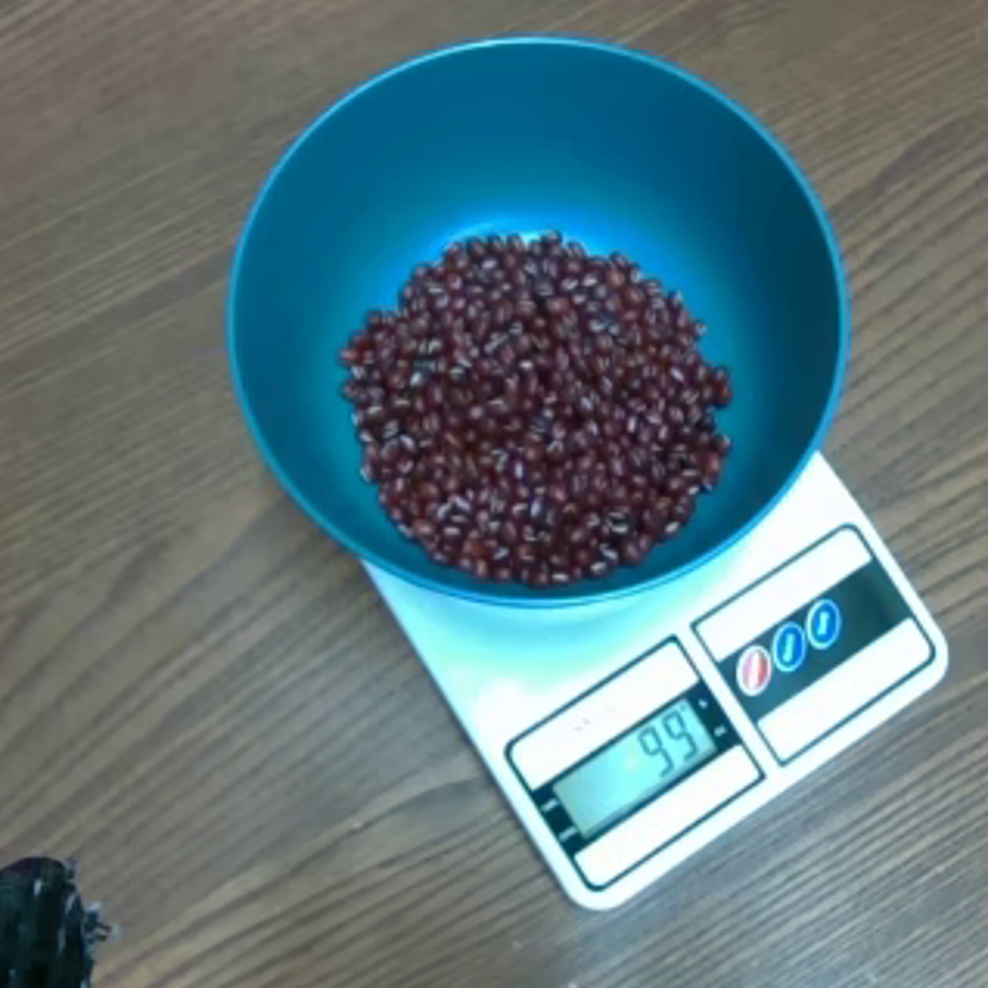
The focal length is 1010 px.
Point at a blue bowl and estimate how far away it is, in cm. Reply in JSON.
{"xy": [526, 138], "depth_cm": 31.9}
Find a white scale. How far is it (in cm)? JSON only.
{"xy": [657, 703], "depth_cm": 32.9}
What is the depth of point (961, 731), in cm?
35.2
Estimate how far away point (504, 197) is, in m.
0.335
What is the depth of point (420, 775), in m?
0.339
